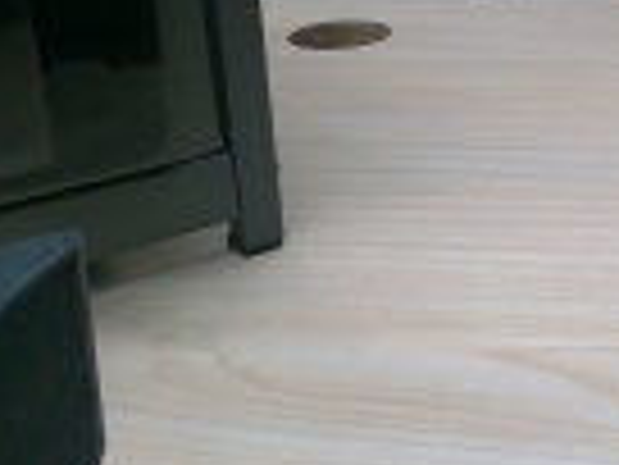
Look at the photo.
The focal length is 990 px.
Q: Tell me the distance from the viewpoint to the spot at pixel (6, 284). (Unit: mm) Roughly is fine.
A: 83 millimeters
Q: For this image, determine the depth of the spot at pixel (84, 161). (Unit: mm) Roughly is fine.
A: 321 millimeters
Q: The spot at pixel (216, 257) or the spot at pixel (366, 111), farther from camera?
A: the spot at pixel (366, 111)
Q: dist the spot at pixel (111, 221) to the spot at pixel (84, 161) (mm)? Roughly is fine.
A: 24 millimeters
